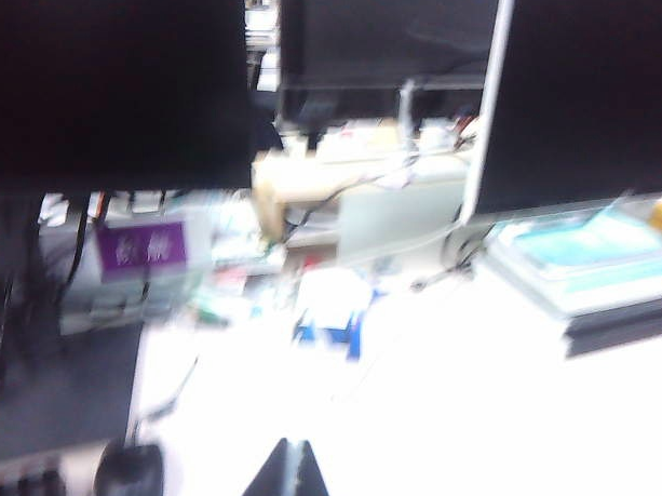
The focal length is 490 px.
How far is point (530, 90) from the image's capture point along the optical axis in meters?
0.565

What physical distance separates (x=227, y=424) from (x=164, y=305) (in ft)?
0.769

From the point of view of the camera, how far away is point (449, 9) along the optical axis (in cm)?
85.5

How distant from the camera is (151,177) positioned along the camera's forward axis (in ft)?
1.499

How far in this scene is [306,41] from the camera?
2.600 feet

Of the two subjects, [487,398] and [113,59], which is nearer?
[113,59]

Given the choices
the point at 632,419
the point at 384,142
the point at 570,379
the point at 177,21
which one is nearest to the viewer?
the point at 177,21

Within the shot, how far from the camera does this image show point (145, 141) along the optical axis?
1.445ft

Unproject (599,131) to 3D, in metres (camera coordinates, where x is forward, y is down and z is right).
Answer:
(0.636, -0.152, 0.351)

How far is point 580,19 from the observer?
543 mm

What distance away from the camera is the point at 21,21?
374mm

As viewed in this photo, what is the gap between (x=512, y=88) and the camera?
1.826 ft

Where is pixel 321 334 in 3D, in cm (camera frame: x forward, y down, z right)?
(66.2, 11.7, -1.3)

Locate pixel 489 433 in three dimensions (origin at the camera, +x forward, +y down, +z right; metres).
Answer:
(0.552, 0.210, 0.179)

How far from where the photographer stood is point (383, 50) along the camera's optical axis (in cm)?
84.7

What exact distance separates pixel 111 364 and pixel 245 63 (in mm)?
406

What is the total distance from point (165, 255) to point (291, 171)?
305 mm

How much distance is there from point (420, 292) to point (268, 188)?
1.016 ft

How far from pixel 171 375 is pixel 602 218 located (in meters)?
0.738

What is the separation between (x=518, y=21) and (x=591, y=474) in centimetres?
48.3

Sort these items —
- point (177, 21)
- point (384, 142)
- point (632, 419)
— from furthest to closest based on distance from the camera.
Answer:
point (384, 142), point (632, 419), point (177, 21)

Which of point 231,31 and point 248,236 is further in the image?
point 248,236

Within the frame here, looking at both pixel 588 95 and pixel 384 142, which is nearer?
pixel 588 95
